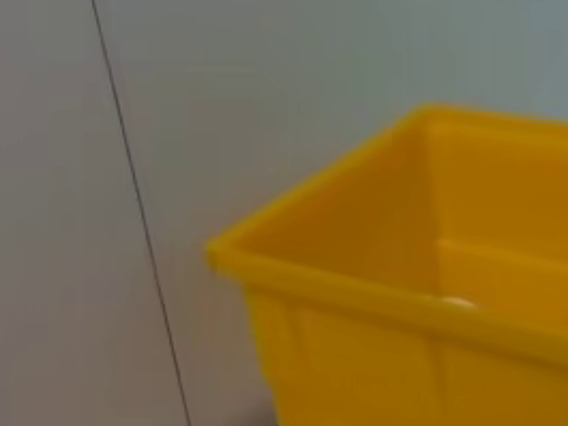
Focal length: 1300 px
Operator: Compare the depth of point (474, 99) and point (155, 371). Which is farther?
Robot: point (474, 99)
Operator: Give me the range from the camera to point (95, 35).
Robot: approx. 46.9 cm
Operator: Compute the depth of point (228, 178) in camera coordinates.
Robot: approx. 53.4 cm
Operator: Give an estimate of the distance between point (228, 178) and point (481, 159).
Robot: approx. 10.4 cm
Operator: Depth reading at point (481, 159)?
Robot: approx. 53.0 cm
